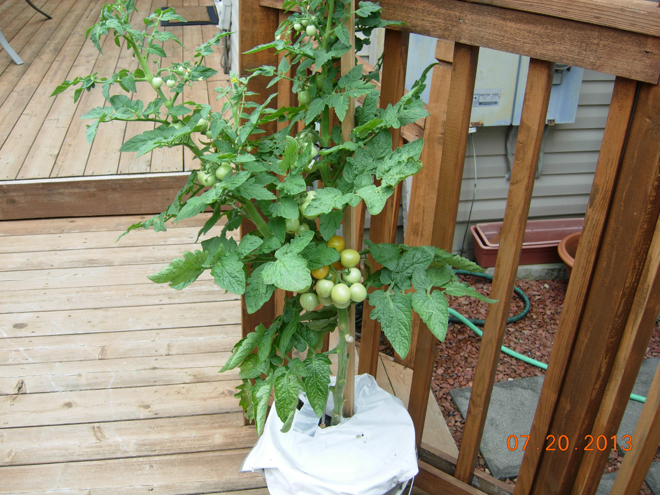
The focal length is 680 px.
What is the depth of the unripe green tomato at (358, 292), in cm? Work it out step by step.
Edges: (357, 282), (357, 302)
True size ≈ 3.5 cm
Size in pixels = 302 - 282 = 20 px
Depth = focal length × true size / size in pixels = 680 × 3.5 / 20 = 119.0 cm
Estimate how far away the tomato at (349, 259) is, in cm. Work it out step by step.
Edges: (340, 258), (360, 258)
True size ≈ 3.3 cm
Size in pixels = 360 - 340 = 20 px
Depth = focal length × true size / size in pixels = 680 × 3.3 / 20 = 112.2 cm
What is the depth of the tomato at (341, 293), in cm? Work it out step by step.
Edges: (340, 283), (340, 303)
True size ≈ 3.8 cm
Size in pixels = 303 - 283 = 20 px
Depth = focal length × true size / size in pixels = 680 × 3.8 / 20 = 129.2 cm
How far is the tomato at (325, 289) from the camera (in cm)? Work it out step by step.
Edges: (314, 287), (333, 287)
True size ≈ 3.4 cm
Size in pixels = 333 - 314 = 19 px
Depth = focal length × true size / size in pixels = 680 × 3.4 / 19 = 121.7 cm
